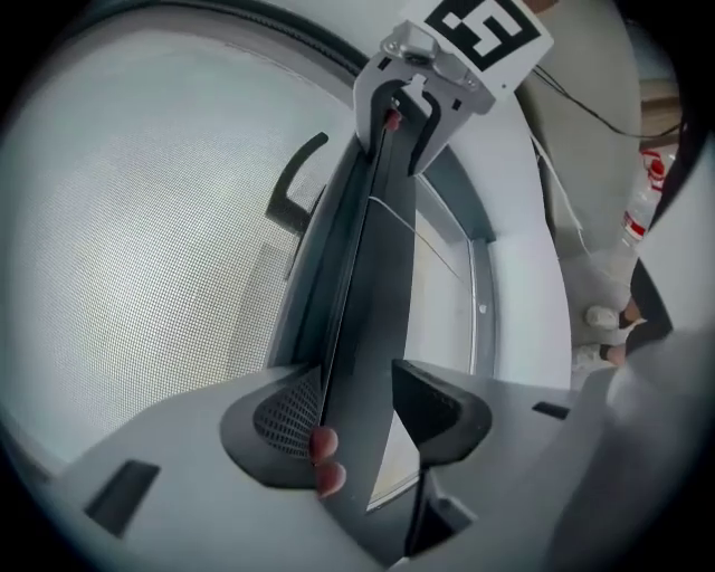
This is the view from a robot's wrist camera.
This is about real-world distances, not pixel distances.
Input: How far is the spot at pixel 438,221 located from the spot at pixel 470,209? No need to be exact.
Output: Looks like 156 millimeters.
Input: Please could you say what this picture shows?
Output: It shows a fisheye view of two pale grippers with dark pads beside a window-like frame and a mesh-textured panel.
Input: Which would the camera see as farther away: the spot at pixel 473,248 or the bar at 373,280?
Output: It would be the spot at pixel 473,248.
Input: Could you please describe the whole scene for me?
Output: A wide-angle view looks past pale gripper jaws with dark pads towards a window-like frame with a mesh-textured panel on the left and a long dark strip down the middle. Another gripper carrying a black-and-white square marker is at the top, and fingertips show near both grippers. On the right there are cables, a clear bottle with a red cap and part of someone's feet in light shoes.
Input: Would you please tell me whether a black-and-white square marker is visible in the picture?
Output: Yes, it is.
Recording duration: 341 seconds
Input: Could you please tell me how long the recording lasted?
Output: 341 seconds
Input: How much distance lies between the spot at pixel 459,216 and the bar at 373,280, point to point? No need to be exact.
Output: Just about 649 millimeters.
